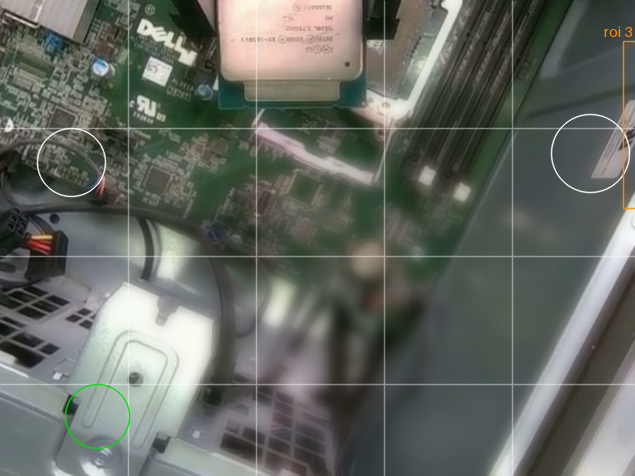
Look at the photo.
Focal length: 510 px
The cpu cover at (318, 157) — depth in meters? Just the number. 0.275
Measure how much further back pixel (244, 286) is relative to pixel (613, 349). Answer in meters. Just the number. 0.160
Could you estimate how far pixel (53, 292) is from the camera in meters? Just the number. 0.288
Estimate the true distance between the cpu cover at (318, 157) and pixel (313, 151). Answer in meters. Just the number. 0.004
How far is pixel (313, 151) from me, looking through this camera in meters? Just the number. 0.275
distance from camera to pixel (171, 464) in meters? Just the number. 0.210
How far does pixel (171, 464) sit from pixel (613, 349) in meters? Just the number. 0.172
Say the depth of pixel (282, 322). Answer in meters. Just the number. 0.300
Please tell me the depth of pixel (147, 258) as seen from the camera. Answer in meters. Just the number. 0.284
